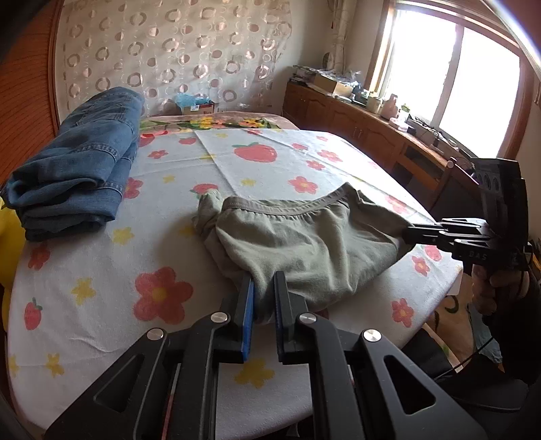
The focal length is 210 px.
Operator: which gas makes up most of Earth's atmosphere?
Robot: Nitrogen
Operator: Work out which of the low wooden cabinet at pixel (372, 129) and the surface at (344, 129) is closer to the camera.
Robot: low wooden cabinet at pixel (372, 129)
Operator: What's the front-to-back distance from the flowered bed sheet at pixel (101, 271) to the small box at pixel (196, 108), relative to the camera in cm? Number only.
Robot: 140.1
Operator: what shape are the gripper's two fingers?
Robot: They are long, narrow and straight, like flat bars.
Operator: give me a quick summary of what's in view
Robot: A black gripper reaches over a bed with a flower-print sheet, holding a grey-green garment, with folded jeans to the left and another robot arm on the right.
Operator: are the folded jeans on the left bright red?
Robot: No, the folded jeans are blue.
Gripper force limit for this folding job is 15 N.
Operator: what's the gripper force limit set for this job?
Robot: The gripper force limit is 15 N.
